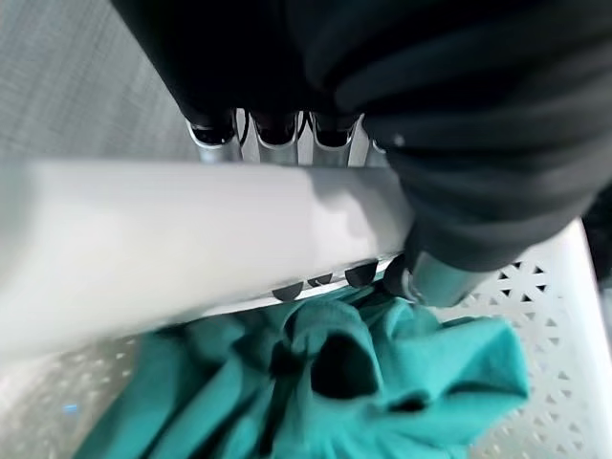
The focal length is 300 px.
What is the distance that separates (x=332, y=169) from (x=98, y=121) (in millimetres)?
658

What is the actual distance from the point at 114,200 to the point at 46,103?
0.674m

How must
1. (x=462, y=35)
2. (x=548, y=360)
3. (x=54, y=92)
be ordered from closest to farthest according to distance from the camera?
1. (x=462, y=35)
2. (x=548, y=360)
3. (x=54, y=92)

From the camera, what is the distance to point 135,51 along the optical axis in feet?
1.978

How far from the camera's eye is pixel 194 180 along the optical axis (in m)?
0.067

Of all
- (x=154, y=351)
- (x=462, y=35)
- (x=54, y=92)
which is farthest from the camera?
(x=54, y=92)

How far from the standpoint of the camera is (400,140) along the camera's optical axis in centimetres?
6.6

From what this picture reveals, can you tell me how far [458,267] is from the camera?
8.4cm

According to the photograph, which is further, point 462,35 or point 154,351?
point 154,351

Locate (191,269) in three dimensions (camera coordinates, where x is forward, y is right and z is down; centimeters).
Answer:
(6.7, -2.7, 0.5)

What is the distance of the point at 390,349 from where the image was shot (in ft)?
0.406

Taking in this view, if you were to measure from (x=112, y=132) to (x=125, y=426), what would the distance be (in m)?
0.618

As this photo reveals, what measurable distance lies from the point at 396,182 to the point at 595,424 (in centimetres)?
18.1

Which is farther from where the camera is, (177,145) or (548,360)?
(177,145)

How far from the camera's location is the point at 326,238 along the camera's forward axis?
0.083 metres

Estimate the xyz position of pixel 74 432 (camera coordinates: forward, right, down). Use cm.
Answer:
(11.3, -9.0, 7.0)

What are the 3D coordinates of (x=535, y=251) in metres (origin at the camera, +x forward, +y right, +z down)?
(0.167, 0.123, 0.003)

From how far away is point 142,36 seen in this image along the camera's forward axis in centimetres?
6.1

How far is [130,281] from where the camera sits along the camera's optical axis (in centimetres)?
6.1

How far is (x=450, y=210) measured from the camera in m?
0.070

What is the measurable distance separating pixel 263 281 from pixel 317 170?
1.36 inches

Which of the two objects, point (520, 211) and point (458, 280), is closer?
point (520, 211)

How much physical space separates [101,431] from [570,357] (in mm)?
229
